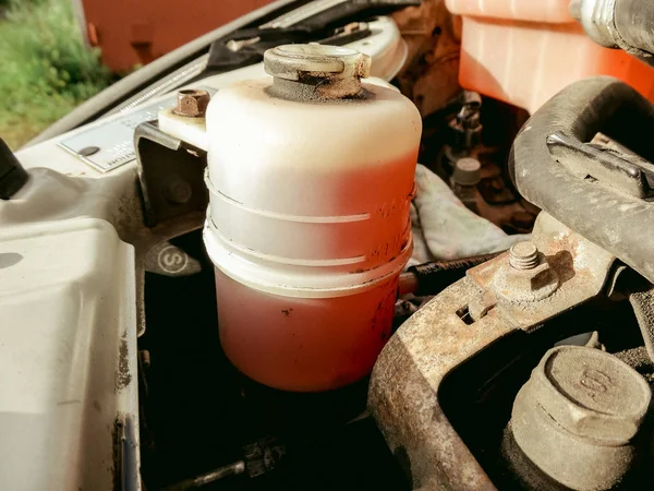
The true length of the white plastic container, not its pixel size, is 4.9 inches.
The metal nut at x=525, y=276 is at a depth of 11.7 inches.
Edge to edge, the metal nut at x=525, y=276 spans 0.9 inches.
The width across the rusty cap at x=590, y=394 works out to 1.4 inches.
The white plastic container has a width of 2.8 inches.
